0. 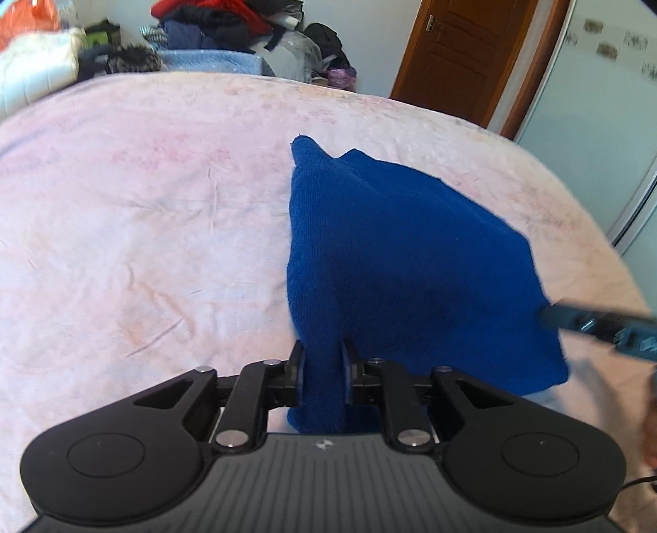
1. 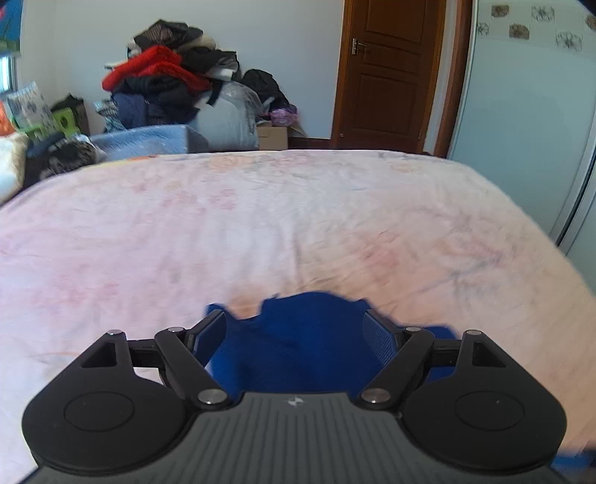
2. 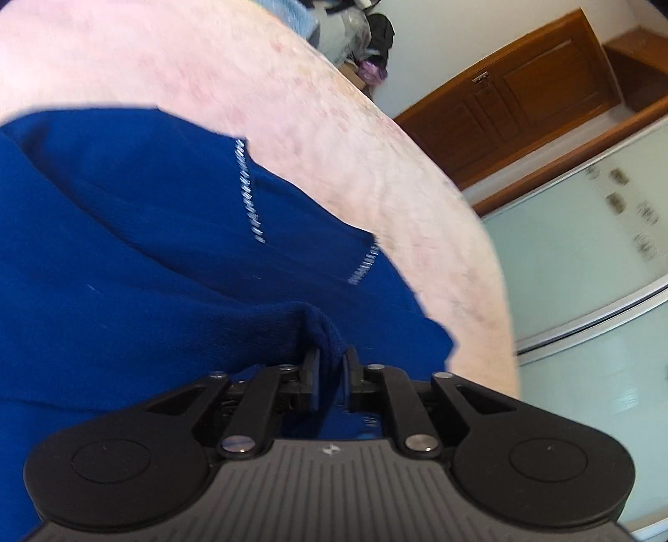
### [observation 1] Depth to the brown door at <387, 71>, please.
Maybe 73.3 inches.

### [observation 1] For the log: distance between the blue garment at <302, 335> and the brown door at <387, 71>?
I'd say 92.4 inches.

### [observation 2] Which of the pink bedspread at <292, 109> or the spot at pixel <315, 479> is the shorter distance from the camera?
Should be the spot at pixel <315, 479>.

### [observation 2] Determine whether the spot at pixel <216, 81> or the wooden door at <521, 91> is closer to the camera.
The spot at pixel <216, 81> is the nearer one.

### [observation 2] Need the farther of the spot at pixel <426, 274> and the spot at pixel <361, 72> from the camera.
The spot at pixel <361, 72> is farther.

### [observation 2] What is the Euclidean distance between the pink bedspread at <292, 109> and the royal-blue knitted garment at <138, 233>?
About 10.9 inches apart.

